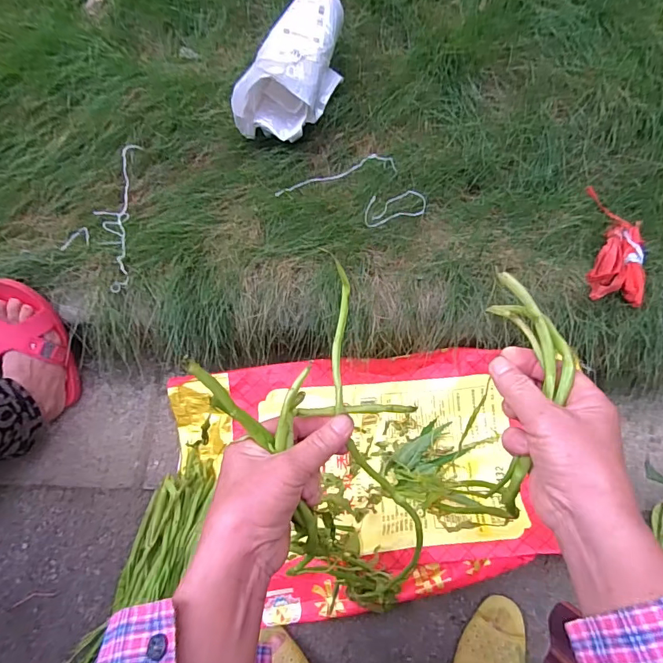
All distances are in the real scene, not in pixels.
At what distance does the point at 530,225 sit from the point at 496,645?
0.679 metres

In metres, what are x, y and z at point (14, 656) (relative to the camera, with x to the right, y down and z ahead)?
(-0.485, 0.500, 0.670)

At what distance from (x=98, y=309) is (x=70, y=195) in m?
0.306

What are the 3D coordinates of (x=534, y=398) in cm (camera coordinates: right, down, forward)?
(13.6, 4.5, 28.9)

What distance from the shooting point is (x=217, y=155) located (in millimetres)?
926

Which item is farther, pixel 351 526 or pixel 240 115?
pixel 240 115

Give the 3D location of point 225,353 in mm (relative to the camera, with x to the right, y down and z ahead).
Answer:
(-168, 40, 732)

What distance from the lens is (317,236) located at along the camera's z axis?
78.2 centimetres

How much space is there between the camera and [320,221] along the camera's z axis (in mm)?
821

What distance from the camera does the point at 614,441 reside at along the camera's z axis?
0.266m

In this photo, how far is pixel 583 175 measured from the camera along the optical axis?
852mm

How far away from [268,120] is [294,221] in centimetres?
21.4

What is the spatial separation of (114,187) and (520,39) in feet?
2.784

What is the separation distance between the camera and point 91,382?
83.6 centimetres

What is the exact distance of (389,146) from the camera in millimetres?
907

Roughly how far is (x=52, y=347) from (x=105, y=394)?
12.1 cm

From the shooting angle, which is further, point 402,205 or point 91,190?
point 91,190

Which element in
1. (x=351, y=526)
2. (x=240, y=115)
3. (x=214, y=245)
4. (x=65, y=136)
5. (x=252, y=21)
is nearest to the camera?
(x=351, y=526)

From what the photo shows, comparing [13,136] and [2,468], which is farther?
[13,136]

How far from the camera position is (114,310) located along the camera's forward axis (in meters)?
0.737

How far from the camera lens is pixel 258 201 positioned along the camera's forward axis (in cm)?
88.2

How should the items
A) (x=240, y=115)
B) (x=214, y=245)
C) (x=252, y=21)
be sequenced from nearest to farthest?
(x=214, y=245) < (x=240, y=115) < (x=252, y=21)

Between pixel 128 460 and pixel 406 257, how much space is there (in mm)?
597
